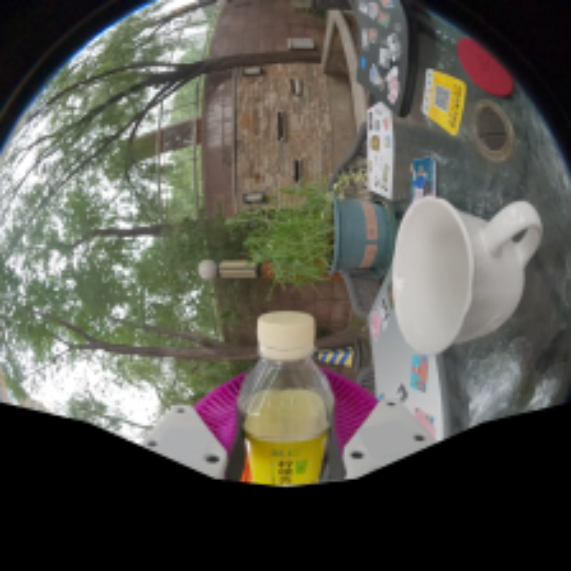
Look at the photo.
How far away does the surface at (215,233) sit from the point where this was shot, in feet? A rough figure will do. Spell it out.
Nine feet.

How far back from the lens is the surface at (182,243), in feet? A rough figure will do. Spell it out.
Ten feet.

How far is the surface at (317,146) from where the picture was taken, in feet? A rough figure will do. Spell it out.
Nine feet.

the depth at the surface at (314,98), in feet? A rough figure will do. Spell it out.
Eight feet.

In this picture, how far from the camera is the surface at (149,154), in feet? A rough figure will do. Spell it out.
Nine feet.

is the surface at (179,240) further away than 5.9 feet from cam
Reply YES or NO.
YES.

